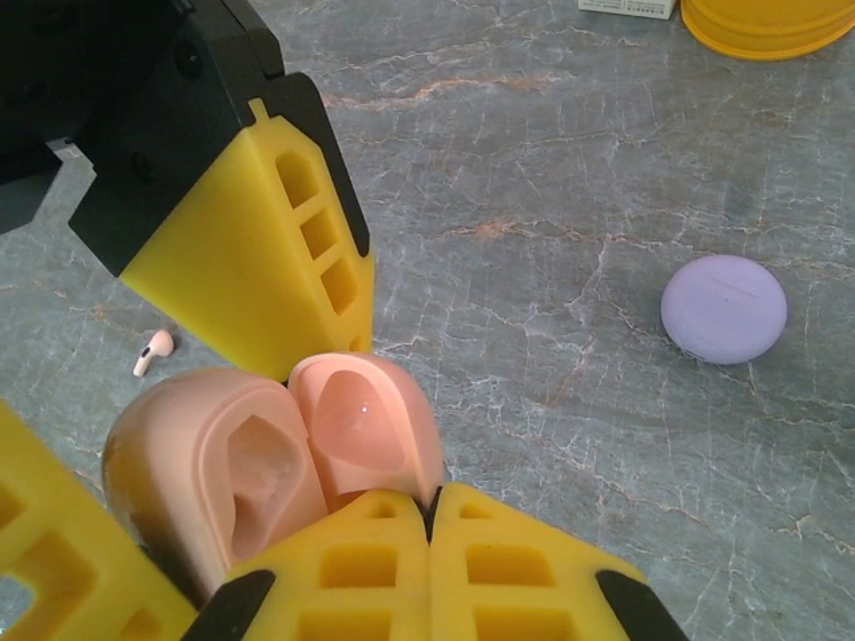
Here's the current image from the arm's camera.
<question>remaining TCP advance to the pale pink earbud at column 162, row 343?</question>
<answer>The pale pink earbud at column 162, row 343: 8.2 in.</answer>
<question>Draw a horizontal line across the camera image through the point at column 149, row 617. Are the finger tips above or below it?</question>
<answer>The finger tips appear above the point at column 149, row 617 in the camera image.</answer>
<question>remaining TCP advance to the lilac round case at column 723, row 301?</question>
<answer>The lilac round case at column 723, row 301: 5.3 in.</answer>
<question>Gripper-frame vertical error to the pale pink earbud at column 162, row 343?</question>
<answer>Shift 3.2 in down.</answer>
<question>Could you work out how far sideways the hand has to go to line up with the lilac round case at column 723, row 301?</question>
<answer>I'd say 4.9 in right.</answer>
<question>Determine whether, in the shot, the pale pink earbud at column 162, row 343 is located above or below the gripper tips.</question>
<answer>The pale pink earbud at column 162, row 343 appears above the gripper tips in the shot.</answer>
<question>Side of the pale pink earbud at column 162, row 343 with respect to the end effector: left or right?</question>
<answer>Going by the photo, left.</answer>
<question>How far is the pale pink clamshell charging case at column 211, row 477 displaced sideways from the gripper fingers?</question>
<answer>1.1 in left, roughly.</answer>
